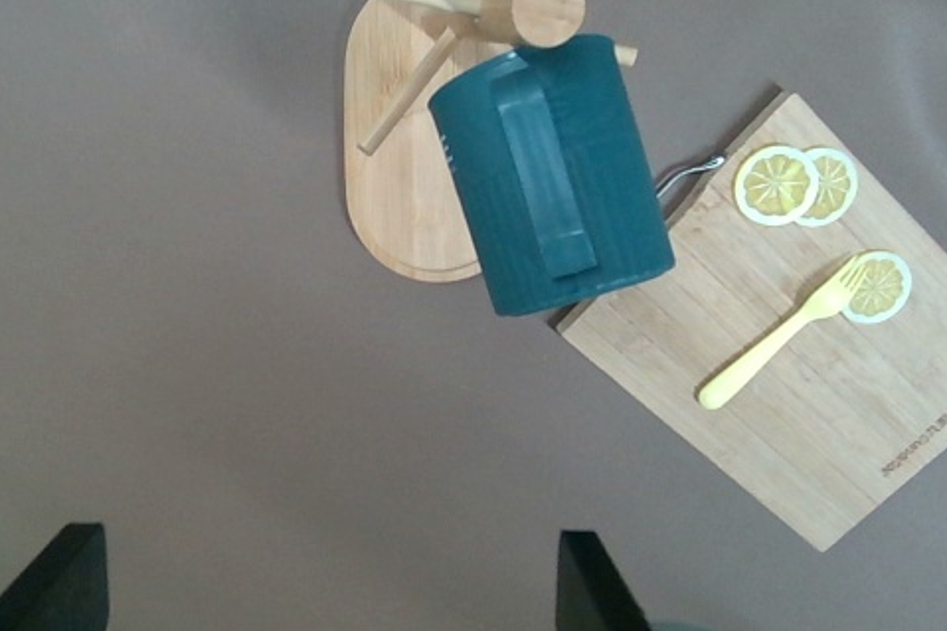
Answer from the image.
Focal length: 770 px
- Which of the dark teal cup or the handle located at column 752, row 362 leaves more empty space between itself and the bottom of the image?
= the dark teal cup
- If they were exactly equal in size, which would fill less of the frame: the handle or the dark teal cup?
= the handle
- Suppose the picture is shown in a mirror. Does the handle then appear on the left?
= yes
- Suppose you skip the handle except when it is farther from the camera than the dark teal cup. Do you skip the handle?
= no
- Which way must the camera pan, left or right, for the handle to arrive at the middle of the frame?
= right
- Sweeping a ruler's edge bottom-to-top across the picture, which object does it meet first, the handle or the dark teal cup?
= the handle
